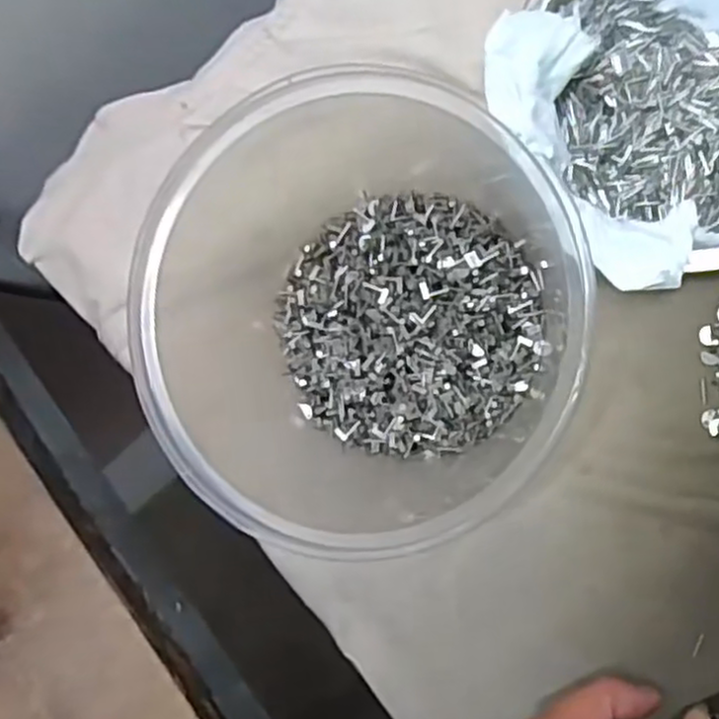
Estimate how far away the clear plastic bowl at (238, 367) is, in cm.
24.9
